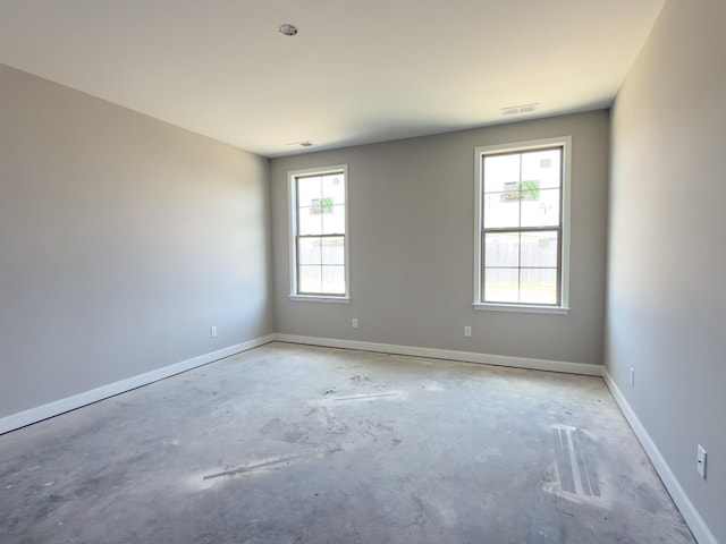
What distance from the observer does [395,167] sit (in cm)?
465

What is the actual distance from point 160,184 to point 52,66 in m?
1.31

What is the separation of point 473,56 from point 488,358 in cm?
309

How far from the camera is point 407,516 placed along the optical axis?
1.84 m

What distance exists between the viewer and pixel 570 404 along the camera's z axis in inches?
124

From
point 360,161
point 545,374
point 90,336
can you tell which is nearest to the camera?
point 90,336

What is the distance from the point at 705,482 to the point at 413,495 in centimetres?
130

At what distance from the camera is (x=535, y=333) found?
13.4ft

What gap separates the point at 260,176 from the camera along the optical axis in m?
5.30

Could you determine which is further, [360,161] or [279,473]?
[360,161]

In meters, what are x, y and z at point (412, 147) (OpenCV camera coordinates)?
(0.60, -1.51, 4.54)

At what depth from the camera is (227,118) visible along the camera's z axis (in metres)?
3.82

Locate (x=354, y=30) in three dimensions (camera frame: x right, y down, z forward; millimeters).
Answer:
(-54, -1535, 2363)

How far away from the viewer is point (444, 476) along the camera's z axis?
7.07 ft

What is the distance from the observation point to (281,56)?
265 cm

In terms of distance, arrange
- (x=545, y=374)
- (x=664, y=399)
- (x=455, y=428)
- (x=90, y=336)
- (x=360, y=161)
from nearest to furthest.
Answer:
(x=664, y=399)
(x=455, y=428)
(x=90, y=336)
(x=545, y=374)
(x=360, y=161)

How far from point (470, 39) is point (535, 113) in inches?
67.6

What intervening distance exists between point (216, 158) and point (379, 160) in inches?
79.2

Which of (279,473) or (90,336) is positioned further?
(90,336)

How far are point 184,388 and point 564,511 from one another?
129 inches

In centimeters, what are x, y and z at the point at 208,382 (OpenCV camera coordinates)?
(-157, 112, 379)

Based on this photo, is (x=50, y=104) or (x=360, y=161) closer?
(x=50, y=104)

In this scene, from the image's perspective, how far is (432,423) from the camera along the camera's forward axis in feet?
9.26
